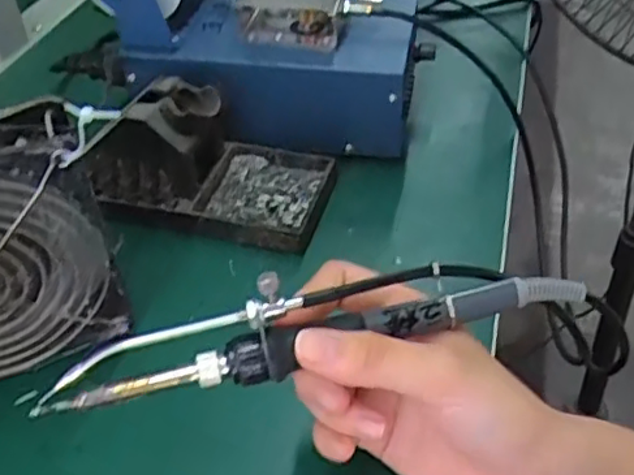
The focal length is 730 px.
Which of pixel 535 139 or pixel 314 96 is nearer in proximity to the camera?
pixel 314 96

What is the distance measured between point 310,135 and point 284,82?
1.72 inches

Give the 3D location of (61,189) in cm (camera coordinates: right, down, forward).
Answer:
(-10.8, -2.1, 32.0)

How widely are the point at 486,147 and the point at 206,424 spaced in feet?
0.95

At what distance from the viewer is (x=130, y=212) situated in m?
0.43

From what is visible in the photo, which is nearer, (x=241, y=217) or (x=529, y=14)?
(x=241, y=217)

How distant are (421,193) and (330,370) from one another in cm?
24.0

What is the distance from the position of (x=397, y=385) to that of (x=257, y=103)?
24.9 centimetres

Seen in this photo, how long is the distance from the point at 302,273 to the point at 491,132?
181 mm

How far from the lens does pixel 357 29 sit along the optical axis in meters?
0.46

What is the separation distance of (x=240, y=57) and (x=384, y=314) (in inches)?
8.75

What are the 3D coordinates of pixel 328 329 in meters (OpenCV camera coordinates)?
(0.005, 0.034, 0.271)

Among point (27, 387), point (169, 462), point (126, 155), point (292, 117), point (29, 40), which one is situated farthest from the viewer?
point (29, 40)

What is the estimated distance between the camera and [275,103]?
0.46m

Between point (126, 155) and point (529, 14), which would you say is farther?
point (529, 14)

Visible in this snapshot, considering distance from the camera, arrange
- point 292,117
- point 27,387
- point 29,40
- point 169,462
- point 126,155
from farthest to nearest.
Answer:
point 29,40
point 292,117
point 126,155
point 27,387
point 169,462

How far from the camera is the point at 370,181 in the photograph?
46.7cm

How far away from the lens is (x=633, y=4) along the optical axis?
1.865 feet

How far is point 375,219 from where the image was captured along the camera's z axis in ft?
1.50

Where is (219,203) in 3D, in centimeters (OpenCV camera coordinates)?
(-5.9, -2.1, 44.9)

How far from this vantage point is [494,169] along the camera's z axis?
506mm

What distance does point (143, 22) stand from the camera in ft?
1.46

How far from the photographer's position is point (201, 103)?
1.404 feet
